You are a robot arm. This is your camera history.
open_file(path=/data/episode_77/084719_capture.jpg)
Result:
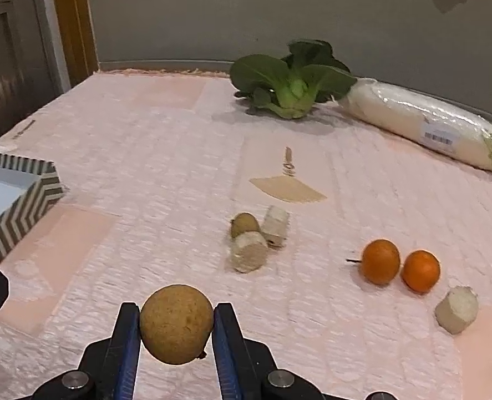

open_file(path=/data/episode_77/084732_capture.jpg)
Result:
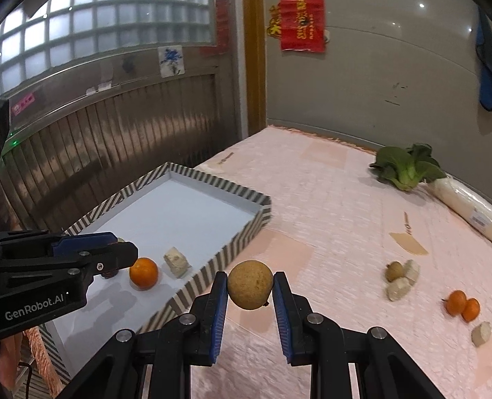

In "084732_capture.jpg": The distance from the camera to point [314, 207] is 32 cm.
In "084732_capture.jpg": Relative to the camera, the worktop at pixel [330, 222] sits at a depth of 29 cm.
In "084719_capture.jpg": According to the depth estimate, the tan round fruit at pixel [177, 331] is 10 cm from the camera.
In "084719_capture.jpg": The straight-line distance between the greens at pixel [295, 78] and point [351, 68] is 35 cm.
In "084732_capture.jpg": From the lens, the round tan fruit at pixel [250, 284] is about 10 cm away.
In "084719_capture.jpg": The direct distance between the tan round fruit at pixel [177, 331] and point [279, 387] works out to 4 cm.
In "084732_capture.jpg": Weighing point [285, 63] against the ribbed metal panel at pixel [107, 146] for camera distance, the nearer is the ribbed metal panel at pixel [107, 146].
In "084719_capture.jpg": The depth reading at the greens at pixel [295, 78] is 45 cm.
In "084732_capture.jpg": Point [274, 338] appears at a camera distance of 16 cm.
